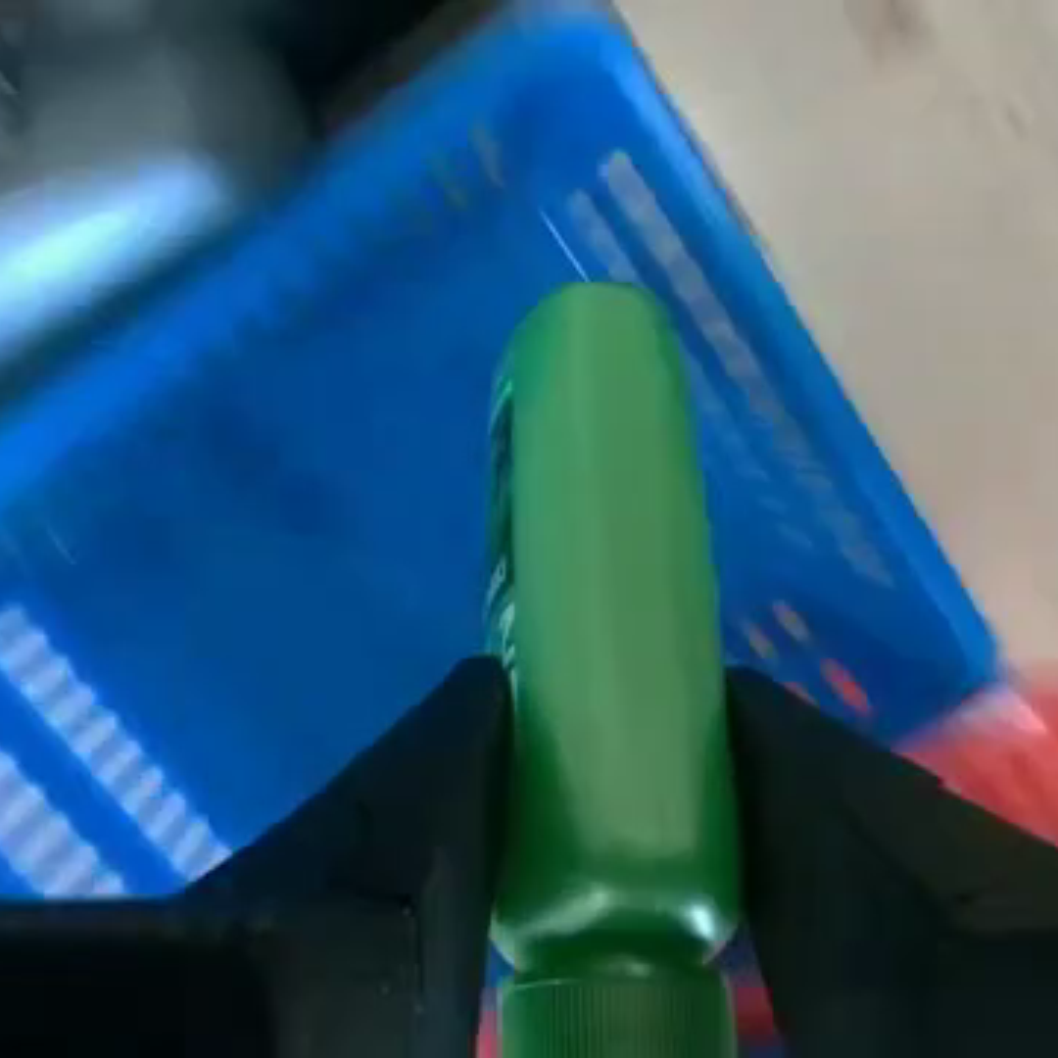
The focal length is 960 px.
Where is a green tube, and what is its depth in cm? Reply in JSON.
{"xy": [598, 589], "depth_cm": 10.0}
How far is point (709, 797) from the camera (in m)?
0.088
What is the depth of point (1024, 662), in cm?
19.5
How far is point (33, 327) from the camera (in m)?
0.114
